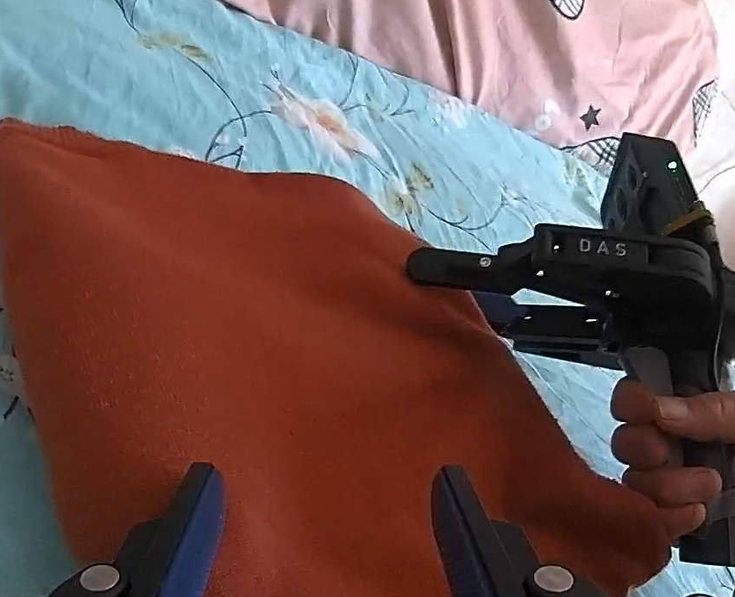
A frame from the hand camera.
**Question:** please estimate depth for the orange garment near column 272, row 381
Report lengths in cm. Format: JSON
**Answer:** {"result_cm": 19.5}

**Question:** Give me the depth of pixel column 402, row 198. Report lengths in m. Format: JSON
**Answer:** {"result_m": 0.465}

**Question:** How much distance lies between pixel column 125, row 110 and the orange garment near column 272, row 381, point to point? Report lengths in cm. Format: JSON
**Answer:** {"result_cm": 24.8}

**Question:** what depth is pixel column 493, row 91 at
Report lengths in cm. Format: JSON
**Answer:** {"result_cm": 68.0}

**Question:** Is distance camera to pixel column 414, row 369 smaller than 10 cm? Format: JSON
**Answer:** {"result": false}

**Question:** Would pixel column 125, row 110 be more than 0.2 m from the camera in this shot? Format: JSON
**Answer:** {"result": true}

